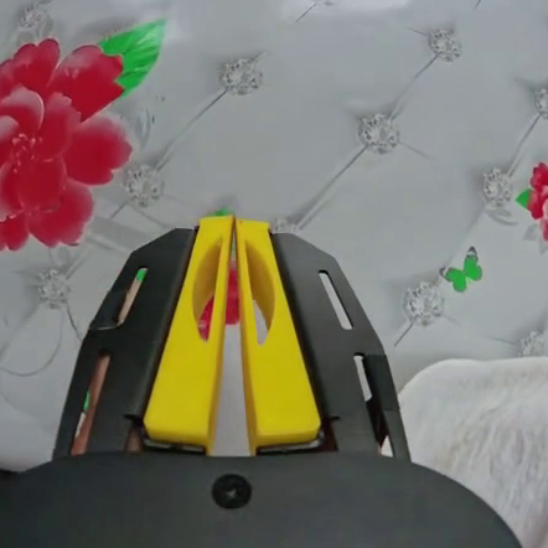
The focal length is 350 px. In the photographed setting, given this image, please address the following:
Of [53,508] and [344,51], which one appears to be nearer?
[53,508]

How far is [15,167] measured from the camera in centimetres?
21.1

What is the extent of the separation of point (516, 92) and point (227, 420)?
33.6cm

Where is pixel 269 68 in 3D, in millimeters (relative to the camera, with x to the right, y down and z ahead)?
(-1, -142, 215)

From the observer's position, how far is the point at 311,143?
0.722 ft

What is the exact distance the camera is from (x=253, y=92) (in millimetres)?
216

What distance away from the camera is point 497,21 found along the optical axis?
21.9cm

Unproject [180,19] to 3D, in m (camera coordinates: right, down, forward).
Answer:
(-0.068, -0.189, 0.209)

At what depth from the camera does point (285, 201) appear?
222 millimetres

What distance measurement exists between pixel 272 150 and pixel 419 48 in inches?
5.70

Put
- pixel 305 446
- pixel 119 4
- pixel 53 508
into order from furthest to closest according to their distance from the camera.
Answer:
pixel 119 4
pixel 305 446
pixel 53 508

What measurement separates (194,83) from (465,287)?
0.778 feet

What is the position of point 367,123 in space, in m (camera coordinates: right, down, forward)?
(0.066, -0.101, 0.221)

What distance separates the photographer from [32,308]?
0.22 meters

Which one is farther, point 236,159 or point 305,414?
point 236,159

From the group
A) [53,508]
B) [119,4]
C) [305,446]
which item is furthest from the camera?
[119,4]

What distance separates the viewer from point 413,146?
0.22 meters

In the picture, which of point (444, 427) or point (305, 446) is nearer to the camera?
point (305, 446)

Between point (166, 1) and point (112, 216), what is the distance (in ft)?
0.57

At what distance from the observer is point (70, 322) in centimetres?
22.1

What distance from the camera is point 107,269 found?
22.0 centimetres

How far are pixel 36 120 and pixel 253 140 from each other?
171 mm

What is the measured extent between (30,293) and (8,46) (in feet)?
0.71
